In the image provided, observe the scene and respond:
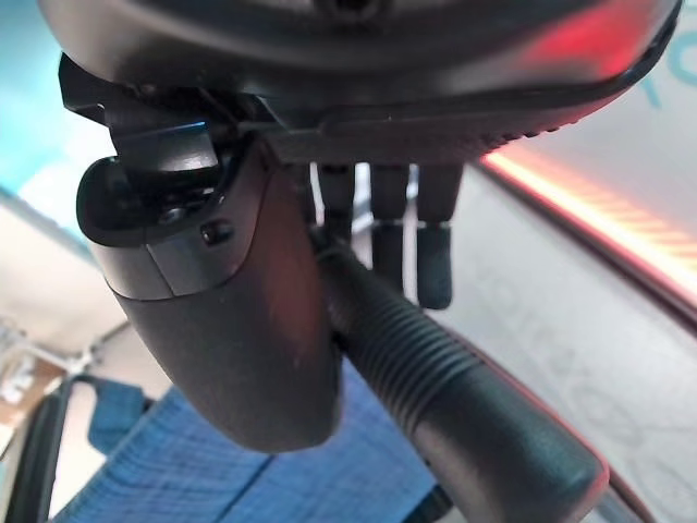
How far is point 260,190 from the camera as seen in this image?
0.206ft

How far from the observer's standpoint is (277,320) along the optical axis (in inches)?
2.74

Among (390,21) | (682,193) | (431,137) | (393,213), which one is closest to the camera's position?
(390,21)

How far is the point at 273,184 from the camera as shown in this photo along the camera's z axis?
6.6cm

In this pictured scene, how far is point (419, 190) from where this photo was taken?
0.389ft

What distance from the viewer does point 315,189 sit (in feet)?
0.430

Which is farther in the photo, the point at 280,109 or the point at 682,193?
the point at 682,193

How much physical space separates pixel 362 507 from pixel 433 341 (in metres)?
0.369

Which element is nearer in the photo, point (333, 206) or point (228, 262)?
point (228, 262)

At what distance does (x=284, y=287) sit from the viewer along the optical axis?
0.227 ft

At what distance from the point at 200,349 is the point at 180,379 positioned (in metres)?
0.012

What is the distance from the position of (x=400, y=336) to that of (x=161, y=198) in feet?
0.193

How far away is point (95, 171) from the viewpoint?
62mm

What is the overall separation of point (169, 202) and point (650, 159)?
34.08 inches

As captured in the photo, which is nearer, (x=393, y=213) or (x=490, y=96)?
(x=490, y=96)

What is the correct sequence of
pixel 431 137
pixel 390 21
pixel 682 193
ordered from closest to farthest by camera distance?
pixel 390 21
pixel 431 137
pixel 682 193

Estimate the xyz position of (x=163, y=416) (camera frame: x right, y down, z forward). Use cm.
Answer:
(-10.9, 8.7, 19.4)

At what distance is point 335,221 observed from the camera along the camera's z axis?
0.135 meters

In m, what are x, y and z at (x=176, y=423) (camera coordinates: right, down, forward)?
(-0.104, 0.093, 0.199)

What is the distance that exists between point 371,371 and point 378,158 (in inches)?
2.02

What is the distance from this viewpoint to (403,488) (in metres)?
0.394

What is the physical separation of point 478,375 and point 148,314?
0.221 ft

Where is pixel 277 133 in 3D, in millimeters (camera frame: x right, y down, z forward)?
(-14, -27, 64)
